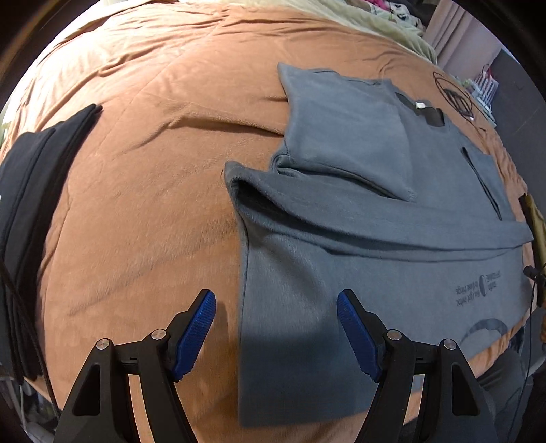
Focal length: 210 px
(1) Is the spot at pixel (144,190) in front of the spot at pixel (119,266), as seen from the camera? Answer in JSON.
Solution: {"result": false}
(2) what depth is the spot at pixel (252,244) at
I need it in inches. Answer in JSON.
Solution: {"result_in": 5.6}
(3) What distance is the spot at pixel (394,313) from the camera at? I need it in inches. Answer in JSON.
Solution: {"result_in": 5.4}
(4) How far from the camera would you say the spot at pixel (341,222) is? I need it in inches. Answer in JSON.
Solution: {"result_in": 5.6}
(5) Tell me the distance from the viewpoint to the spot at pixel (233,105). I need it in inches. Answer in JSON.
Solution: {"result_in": 7.7}
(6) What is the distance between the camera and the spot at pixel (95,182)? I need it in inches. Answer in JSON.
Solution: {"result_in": 5.7}
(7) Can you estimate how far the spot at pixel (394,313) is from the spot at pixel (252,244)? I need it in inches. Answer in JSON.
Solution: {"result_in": 4.8}
